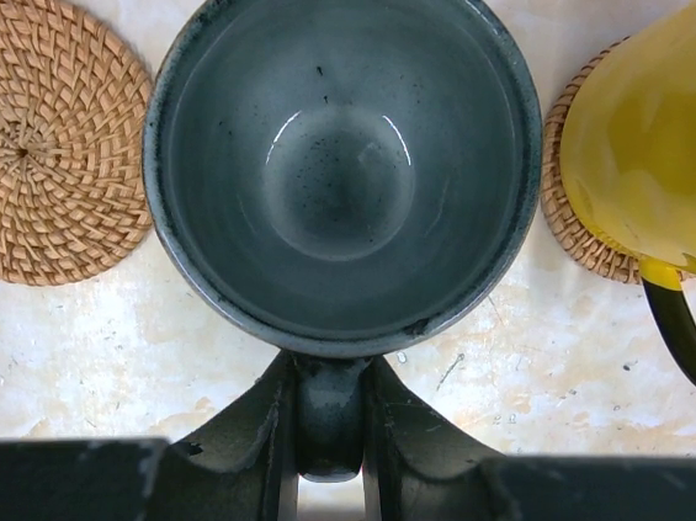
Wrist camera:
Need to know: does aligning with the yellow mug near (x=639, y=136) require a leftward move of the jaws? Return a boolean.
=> False
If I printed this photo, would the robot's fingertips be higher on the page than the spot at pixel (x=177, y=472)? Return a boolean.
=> True.
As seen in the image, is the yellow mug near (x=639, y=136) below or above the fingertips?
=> Above.
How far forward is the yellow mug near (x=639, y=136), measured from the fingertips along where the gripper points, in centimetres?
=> 3.3cm.
